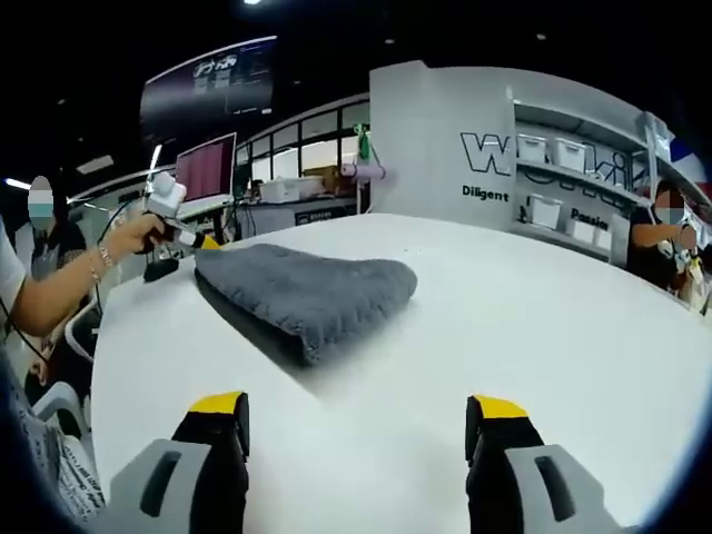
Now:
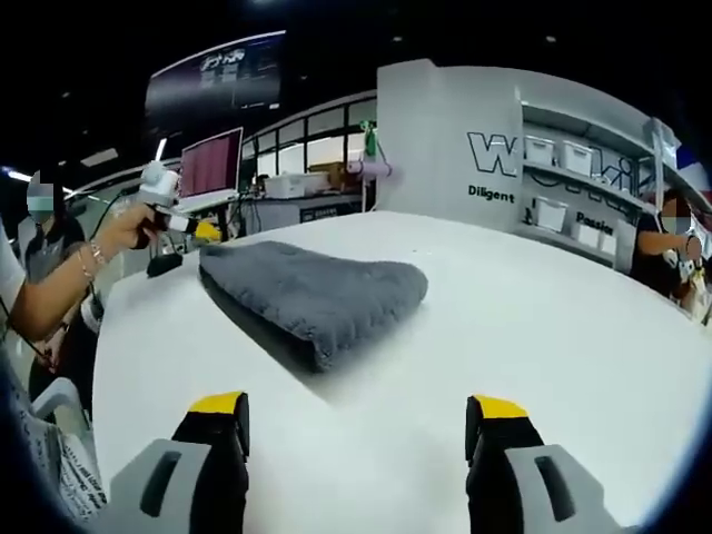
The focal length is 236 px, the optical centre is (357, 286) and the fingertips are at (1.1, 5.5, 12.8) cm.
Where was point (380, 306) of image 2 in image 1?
[367, 301]
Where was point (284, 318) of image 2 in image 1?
[274, 315]
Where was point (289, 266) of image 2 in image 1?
[282, 267]
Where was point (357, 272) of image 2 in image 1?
[346, 270]
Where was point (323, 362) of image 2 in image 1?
[310, 355]
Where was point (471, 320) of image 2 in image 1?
[461, 316]
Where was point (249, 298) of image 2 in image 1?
[241, 297]
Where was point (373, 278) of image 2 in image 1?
[361, 276]
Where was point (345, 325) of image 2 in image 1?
[332, 319]
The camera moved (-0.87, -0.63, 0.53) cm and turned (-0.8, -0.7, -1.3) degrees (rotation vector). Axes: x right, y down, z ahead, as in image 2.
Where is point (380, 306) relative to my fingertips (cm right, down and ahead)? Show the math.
Same point in image 1: (367, 301)
Lens distortion: small
Corrected for the turn = (367, 301) rotated by (0.8, 0.7, 1.3) degrees = (370, 298)
Shift in x = 370 - 380 = -10 px
Pixels from centre = 370 - 357 = 13 px
Depth = (focal length * move right - pixels from centre * move ahead) / shift = (236 * (-0.87) - 13 * 0.53) / (-10) = (-205.32 - 6.89) / (-10) = -212.21 / (-10) = 21.2 cm
Right of the camera = (x - centre x) * depth / focal length = (380 - 357) * 21.2 / 236 = 2.1 cm
Down from the camera = (y - centre y) * depth / focal length = (306 - 286) * 21.2 / 236 = 1.8 cm
Offset = (right, down, depth) - fingertips = (2.1, 1.8, 21.2) - (1.1, 5.5, 12.8) = (1.0, -3.7, 8.4) cm
Is that point where the fingertips would close? no
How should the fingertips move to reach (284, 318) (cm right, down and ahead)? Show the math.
Same point in image 1: (274, 315)
Lens distortion: small
Corrected for the turn = (274, 315) rotated by (0.8, 0.7, 1.3) degrees = (277, 310)
Shift in y = 310 - 318 = -8 px, too small to triangulate
Depth ~ 18.4 cm
Right of the camera ~ -6.0 cm
Down from the camera ~ 2.6 cm
Offset = (right, down, depth) - fingertips = (-6.0, 2.6, 18.4) - (1.1, 5.5, 12.8) = (-7.1, -2.9, 5.6) cm
Is that point where the fingertips would close? no
